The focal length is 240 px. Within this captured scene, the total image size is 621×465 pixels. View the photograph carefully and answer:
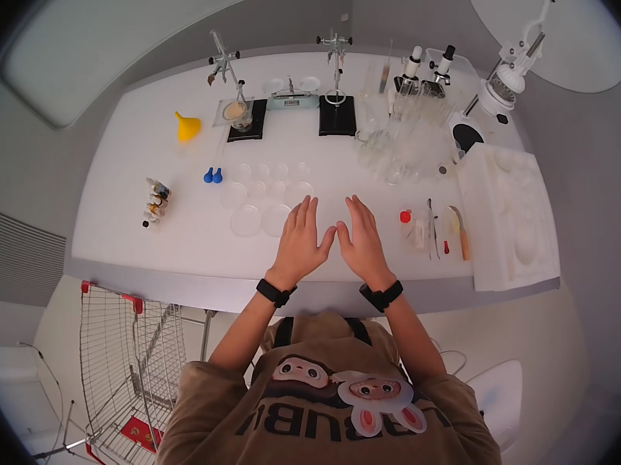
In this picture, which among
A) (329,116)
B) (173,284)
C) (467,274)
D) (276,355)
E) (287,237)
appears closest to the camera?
(276,355)

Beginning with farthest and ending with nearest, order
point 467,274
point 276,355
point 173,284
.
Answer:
1. point 173,284
2. point 467,274
3. point 276,355

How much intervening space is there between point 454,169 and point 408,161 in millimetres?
202

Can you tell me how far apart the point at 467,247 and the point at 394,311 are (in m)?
0.42

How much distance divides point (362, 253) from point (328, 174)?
35.9 cm

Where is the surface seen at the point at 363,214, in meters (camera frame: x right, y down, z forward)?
(0.102, -0.035, 0.451)

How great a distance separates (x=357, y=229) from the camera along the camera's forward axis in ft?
1.40

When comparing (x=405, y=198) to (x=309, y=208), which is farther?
(x=405, y=198)

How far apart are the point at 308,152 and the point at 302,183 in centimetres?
11.8

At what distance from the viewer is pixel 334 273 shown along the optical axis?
671 millimetres

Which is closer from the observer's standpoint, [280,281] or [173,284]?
[280,281]

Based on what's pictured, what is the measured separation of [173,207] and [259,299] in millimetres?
543

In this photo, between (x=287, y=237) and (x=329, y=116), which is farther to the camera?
(x=329, y=116)

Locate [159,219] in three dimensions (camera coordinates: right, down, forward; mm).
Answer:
(-511, -44, 687)

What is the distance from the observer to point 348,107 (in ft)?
2.76

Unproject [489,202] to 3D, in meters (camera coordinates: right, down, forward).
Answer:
(0.513, -0.085, 0.539)

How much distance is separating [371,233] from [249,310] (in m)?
0.26

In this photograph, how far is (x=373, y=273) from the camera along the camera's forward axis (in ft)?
1.34

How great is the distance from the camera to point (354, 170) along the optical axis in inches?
27.79

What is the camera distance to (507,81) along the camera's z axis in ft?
1.25

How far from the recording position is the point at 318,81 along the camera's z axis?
0.70 m

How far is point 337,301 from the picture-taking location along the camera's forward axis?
2.118ft

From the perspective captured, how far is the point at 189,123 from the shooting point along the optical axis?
76.1cm
